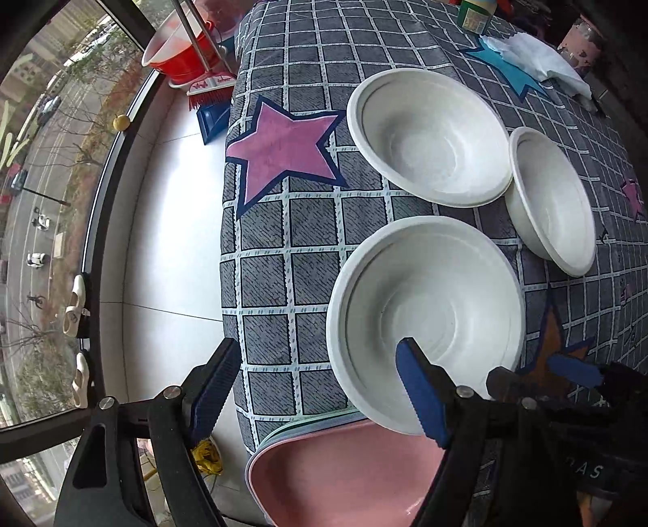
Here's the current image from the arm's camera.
**Question:** Tell me if the surface at 235,273 is nearer to the camera than 280 mm. Yes or no?
**Answer:** yes

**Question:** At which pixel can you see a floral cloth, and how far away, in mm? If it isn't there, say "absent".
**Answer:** absent

**Question:** What's the depth to the star-patterned cloth at 308,243, in mm? Roughly is fine. Just the number. If it isn't there, say "absent".
**Answer:** 190

